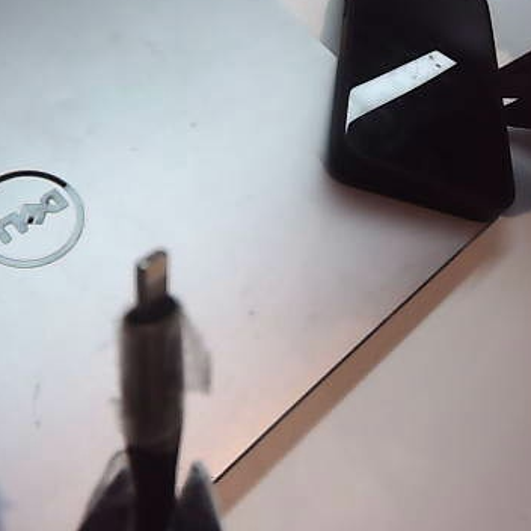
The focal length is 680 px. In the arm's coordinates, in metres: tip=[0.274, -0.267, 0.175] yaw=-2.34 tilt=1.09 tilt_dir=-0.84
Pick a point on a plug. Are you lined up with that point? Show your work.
Plug: at (156, 272)
Going straight down, the gripper lands: below the image
Gap right in the image ≈ 0.000 m
Gap up in the image ≈ 0.100 m
Image right, in the arm's axes = (cos(yaw), sin(yaw)) = (cos(-2.34), sin(-2.34)) = (-0.696, -0.718)
Image up, in the arm's axes = (-sin(yaw), cos(yaw)) = (0.718, -0.696)
Move = gap right × image right + gap up × image up = 0.000 × (-0.696, -0.718) + 0.100 × (0.718, -0.696) = (0.072, -0.070) m
Target = tip + move = (0.274, -0.267) + (0.072, -0.070) = (0.346, -0.337) m
Length of the move = √(0.072² + (-0.070)²) = 0.100 m
Lined up (within 0.02 m)? 0.100 ≥ 0.02, so no
